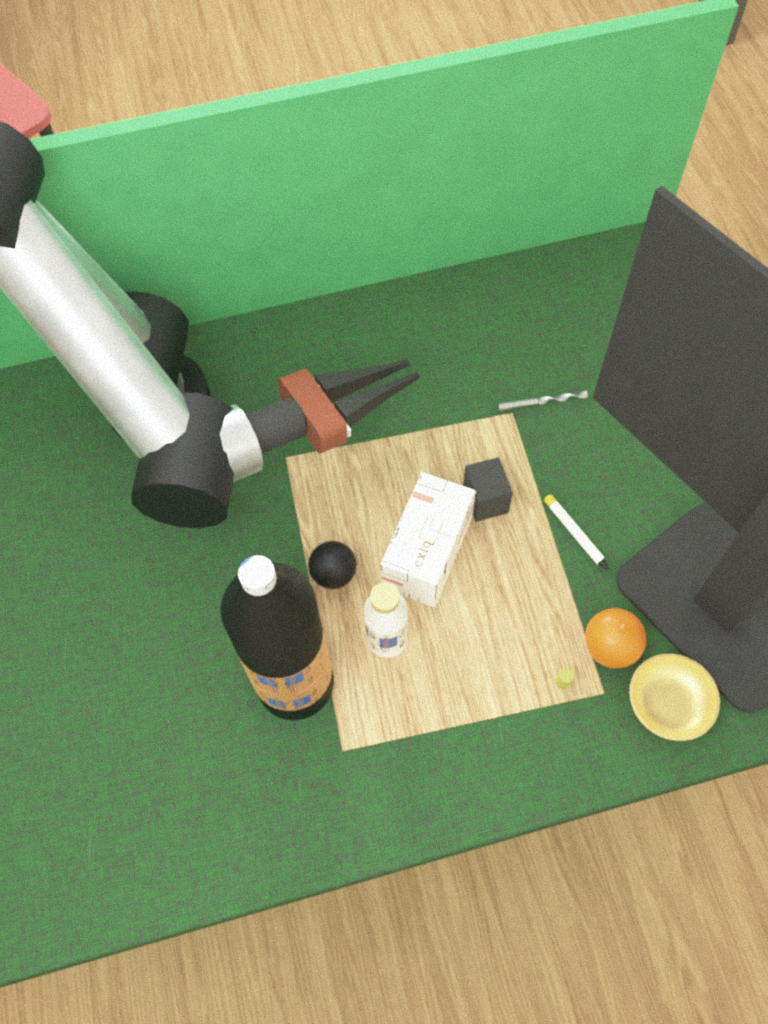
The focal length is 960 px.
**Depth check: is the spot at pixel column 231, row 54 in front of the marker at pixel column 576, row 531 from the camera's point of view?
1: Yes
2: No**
2

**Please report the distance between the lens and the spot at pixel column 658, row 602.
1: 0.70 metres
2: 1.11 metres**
2

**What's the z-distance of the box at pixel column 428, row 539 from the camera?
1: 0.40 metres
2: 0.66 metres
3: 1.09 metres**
3

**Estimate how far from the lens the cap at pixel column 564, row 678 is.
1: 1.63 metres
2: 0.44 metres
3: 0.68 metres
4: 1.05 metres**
4

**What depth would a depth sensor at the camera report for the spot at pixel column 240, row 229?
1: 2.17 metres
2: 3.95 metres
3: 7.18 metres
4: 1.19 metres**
4

